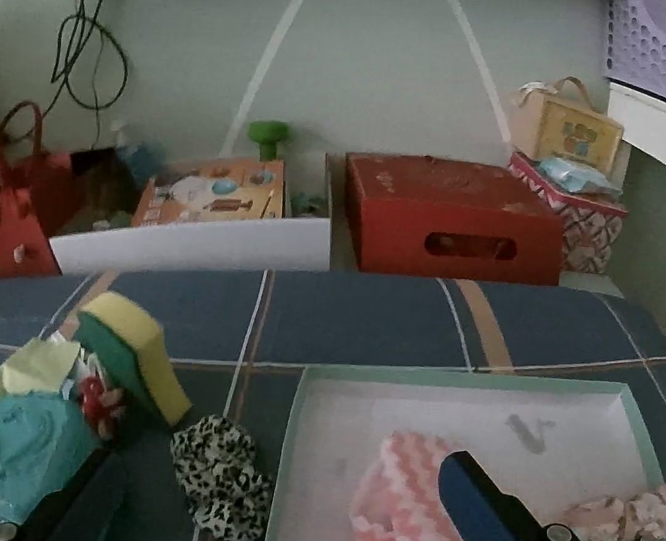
1. Of the green-and-yellow sponge located at x=135, y=355 and the white tray located at x=299, y=418, is the latter farther from the camera?
Yes.
2. Of the leopard-print scrunchie located at x=222, y=476 and the white board located at x=190, y=253, is the latter farther from the camera?
Yes.
3. Of pixel x=593, y=330 and the red box located at x=450, y=220, is the latter farther from the camera?
Yes.
4. Of the pink-and-white zigzag cloth located at x=402, y=530 and pixel x=41, y=91, is the latter farther from the camera?
Yes.
5. Of pixel x=246, y=531 and the teal pouch located at x=23, y=461, is the latter farther from the camera?
No.
6. Of pixel x=452, y=181 and pixel x=85, y=260, is the latter farther from the camera?
No.
